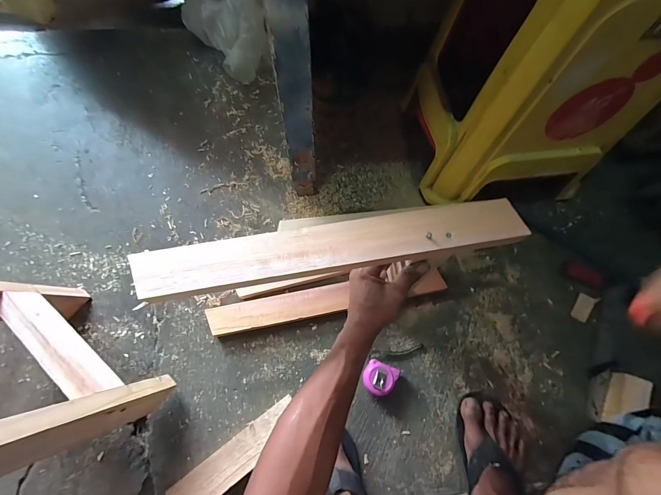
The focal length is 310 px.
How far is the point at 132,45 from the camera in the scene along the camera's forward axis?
83.7 centimetres

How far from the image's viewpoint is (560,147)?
0.559 meters

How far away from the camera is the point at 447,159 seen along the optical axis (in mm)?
623

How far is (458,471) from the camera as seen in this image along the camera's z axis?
1.808 ft

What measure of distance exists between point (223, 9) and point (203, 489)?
0.947 meters

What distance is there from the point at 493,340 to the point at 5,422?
731mm

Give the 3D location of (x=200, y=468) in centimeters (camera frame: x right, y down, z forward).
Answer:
(-21.0, 35.9, 50.5)

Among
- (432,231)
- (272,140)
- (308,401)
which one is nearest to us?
(308,401)

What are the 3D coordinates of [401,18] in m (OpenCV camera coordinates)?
(0.177, -0.569, 0.773)

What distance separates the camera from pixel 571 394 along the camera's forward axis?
0.598 meters

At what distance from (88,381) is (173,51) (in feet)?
2.777

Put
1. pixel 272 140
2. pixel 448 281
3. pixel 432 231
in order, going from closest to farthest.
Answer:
pixel 432 231
pixel 448 281
pixel 272 140

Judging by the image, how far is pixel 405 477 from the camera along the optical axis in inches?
21.35

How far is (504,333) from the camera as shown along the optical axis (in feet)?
2.071

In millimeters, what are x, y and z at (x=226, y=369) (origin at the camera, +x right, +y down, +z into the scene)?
(-196, 230, 587)

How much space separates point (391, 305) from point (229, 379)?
1.190ft

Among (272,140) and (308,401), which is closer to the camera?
(308,401)

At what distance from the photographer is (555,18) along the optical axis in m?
0.376

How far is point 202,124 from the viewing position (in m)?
0.787

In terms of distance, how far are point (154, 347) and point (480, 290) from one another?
0.667m

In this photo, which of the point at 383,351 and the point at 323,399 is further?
the point at 383,351

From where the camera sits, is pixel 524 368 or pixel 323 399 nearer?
pixel 323 399

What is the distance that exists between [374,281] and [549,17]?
395 millimetres
